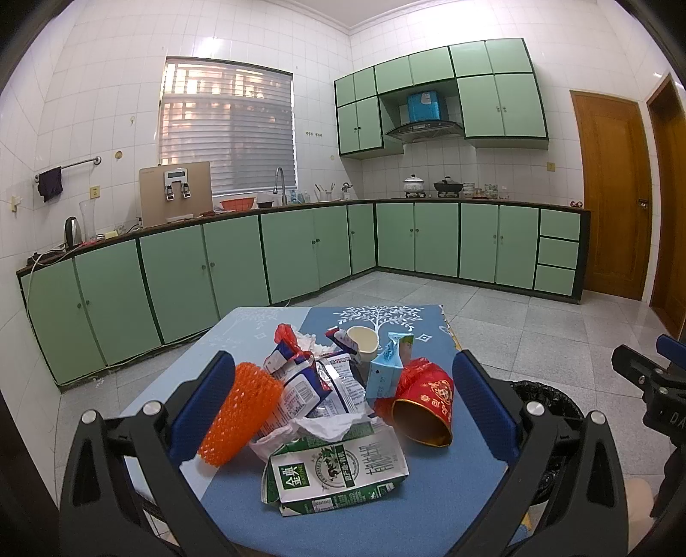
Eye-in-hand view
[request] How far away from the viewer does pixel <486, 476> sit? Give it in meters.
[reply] 0.2m.
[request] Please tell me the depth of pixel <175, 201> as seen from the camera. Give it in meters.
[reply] 1.5m.
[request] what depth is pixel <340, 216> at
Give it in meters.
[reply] 2.4m.
